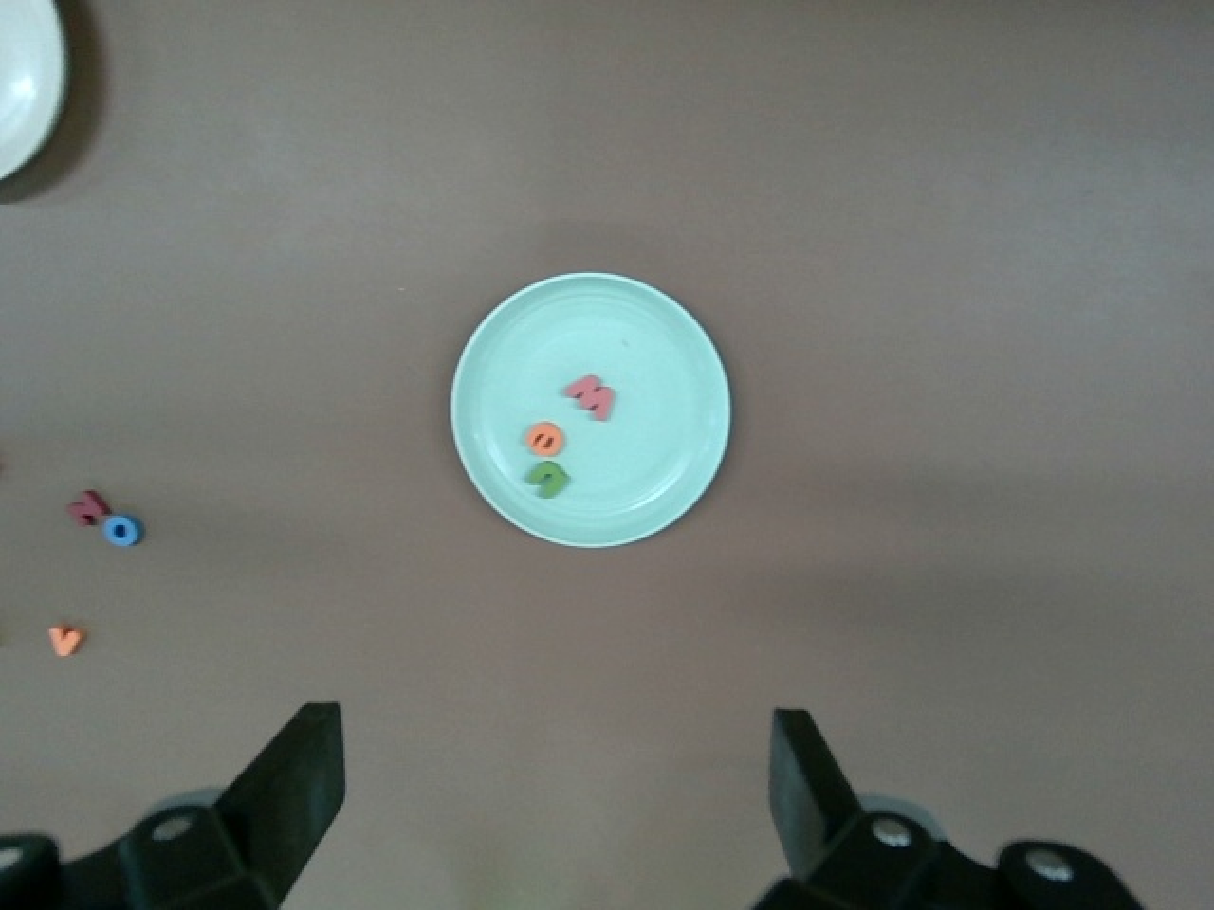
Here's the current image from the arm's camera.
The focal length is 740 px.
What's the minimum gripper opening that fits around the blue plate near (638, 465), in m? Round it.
about 0.20 m
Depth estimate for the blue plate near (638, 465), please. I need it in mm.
about 551 mm
